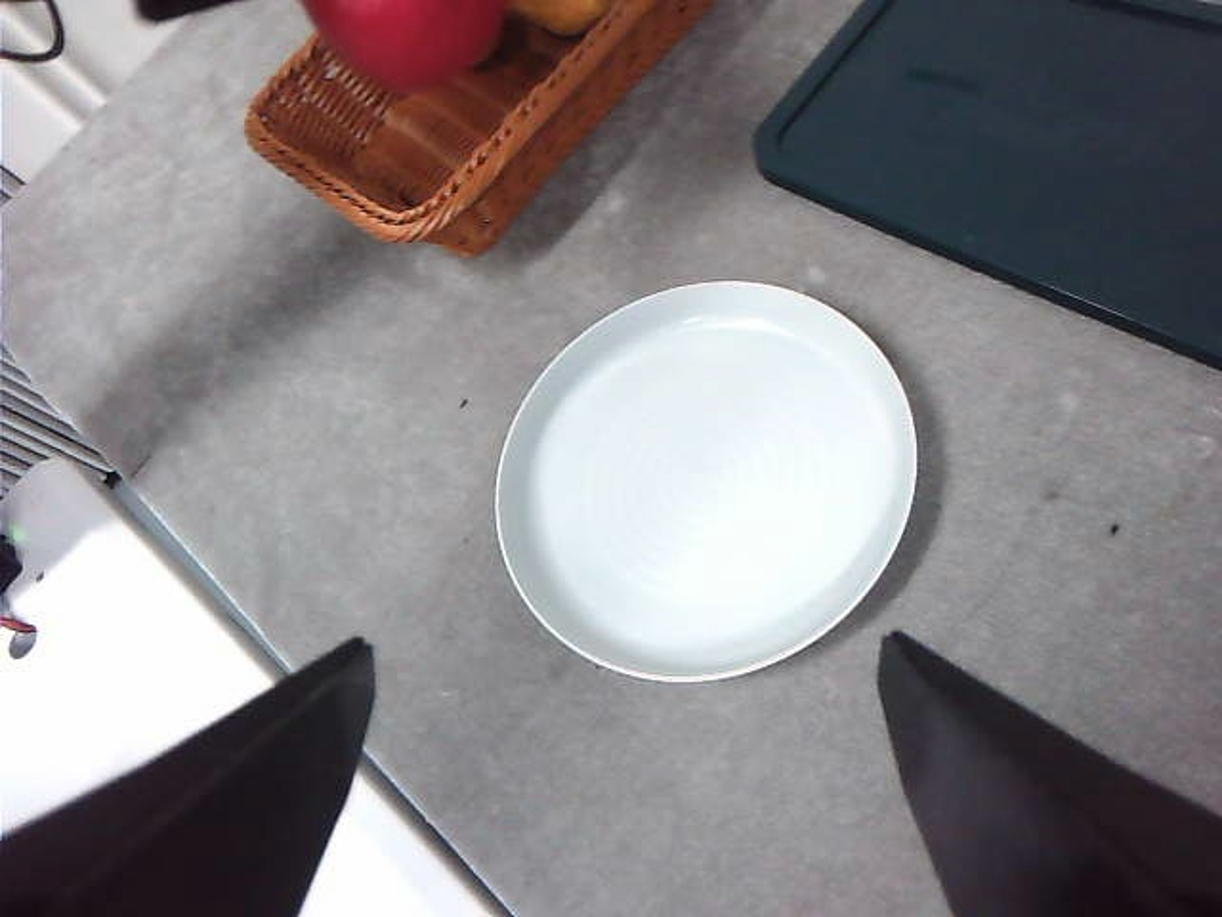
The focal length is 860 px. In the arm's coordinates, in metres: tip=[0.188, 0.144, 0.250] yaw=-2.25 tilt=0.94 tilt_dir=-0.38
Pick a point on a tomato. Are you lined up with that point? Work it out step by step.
Tomato: at (407, 33)
Where the gripper would land if lowered vertically: (853, 834)
Offset right in the picture ≈ -0.108 m
Offset up in the picture ≈ 0.258 m
Picture right, in the arm's axes = (cos(yaw), sin(yaw)) = (cos(-2.25), sin(-2.25)) = (-0.628, -0.778)
Picture up, in the arm's axes = (-sin(yaw), cos(yaw)) = (0.778, -0.628)
Move = offset right × picture right + offset up × picture up = -0.108 × (-0.628, -0.778) + 0.258 × (0.778, -0.628) = (0.269, -0.078) m
New position = tip + move = (0.188, 0.144) + (0.269, -0.078) = (0.457, 0.066) m
Distance to move = √(0.269² + (-0.078)²) = 0.280 m
Lined up (within 0.02 m)? 0.280 ≥ 0.02, so no
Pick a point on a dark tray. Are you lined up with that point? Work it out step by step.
Dark tray: at (1032, 146)
Where the gripper would land if lowered vertically: (853, 834)
Offset right in the picture ≈ 0.116 m
Offset up in the picture ≈ 0.284 m
Picture right, in the arm's axes = (cos(yaw), sin(yaw)) = (cos(-2.25), sin(-2.25)) = (-0.628, -0.778)
Picture up, in the arm's axes = (-sin(yaw), cos(yaw)) = (0.778, -0.628)
Move = offset right × picture right + offset up × picture up = 0.116 × (-0.628, -0.778) + 0.284 × (0.778, -0.628) = (0.148, -0.269) m
New position = tip + move = (0.188, 0.144) + (0.148, -0.269) = (0.336, -0.125) m
Distance to move = √(0.148² + (-0.269)²) = 0.307 m
Lined up (within 0.02 m)? 0.307 ≥ 0.02, so no
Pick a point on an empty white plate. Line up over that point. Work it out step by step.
Empty white plate: at (707, 480)
Where the gripper would land if lowered vertically: (853, 834)
Offset right in the picture ≈ -0.044 m
Offset up in the picture ≈ 0.143 m
Picture right, in the arm's axes = (cos(yaw), sin(yaw)) = (cos(-2.25), sin(-2.25)) = (-0.628, -0.778)
Picture up, in the arm's axes = (-sin(yaw), cos(yaw)) = (0.778, -0.628)
Move = offset right × picture right + offset up × picture up = -0.044 × (-0.628, -0.778) + 0.143 × (0.778, -0.628) = (0.139, -0.056) m
New position = tip + move = (0.188, 0.144) + (0.139, -0.056) = (0.327, 0.088) m
Distance to move = √(0.139² + (-0.056)²) = 0.150 m
Lined up already (within 0.02 m)? 0.150 ≥ 0.02, so no
